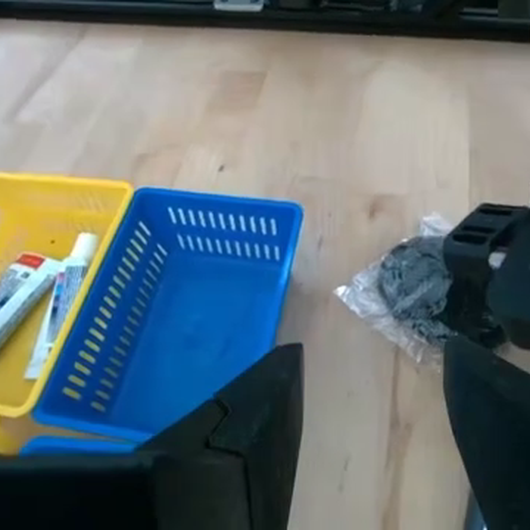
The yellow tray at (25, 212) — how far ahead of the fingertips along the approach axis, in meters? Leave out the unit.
0.235
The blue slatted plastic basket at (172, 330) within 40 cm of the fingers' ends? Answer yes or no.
yes
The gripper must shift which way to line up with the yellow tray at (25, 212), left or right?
left
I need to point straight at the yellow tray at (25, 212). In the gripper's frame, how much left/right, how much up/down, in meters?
0.227 left, 0.022 down
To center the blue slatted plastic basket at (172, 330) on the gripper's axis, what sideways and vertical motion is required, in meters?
0.112 left, 0.089 down
